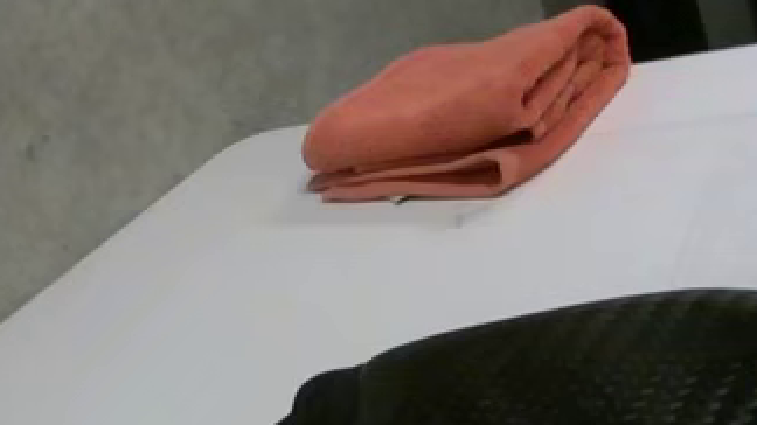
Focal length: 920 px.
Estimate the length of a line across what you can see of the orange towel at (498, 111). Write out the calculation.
True size ≈ 25.2 cm
Edges: (307, 162), (625, 79)
Size in pixels = √((625 - 307)² + (162 - 79)²) = 329 px
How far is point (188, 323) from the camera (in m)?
0.607
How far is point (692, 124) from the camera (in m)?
0.602
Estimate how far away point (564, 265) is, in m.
0.503
